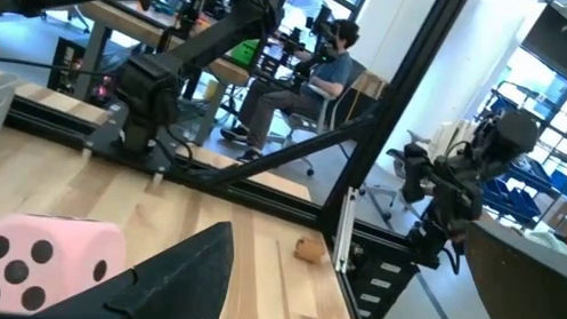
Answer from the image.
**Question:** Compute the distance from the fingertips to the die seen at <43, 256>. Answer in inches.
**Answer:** 10.6 inches

